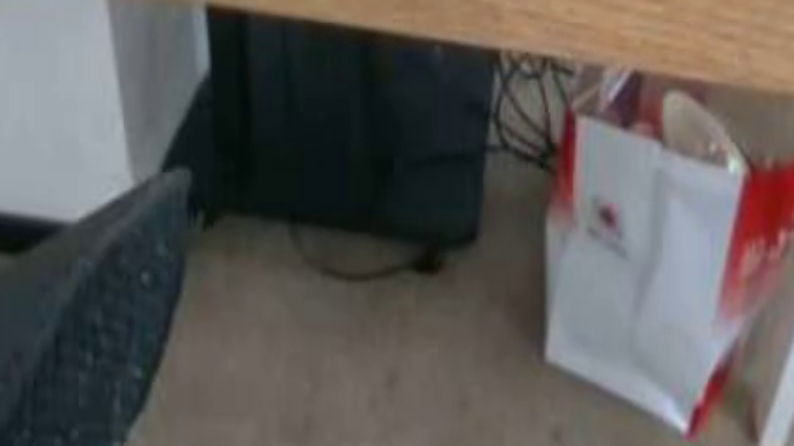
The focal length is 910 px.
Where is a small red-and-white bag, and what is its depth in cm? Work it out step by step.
Location: (673, 250)
Opposite edges: (551, 195), (762, 301)
Span in the image = sqrt((762 - 551)**2 + (301 - 195)**2) = 236 px
True span ~ 27.1 cm
Depth = focal length * true span / span in the image = 910 * 27.1 / 236 = 104.5 cm
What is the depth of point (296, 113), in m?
1.34
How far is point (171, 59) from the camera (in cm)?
126.4
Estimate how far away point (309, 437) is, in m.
1.13
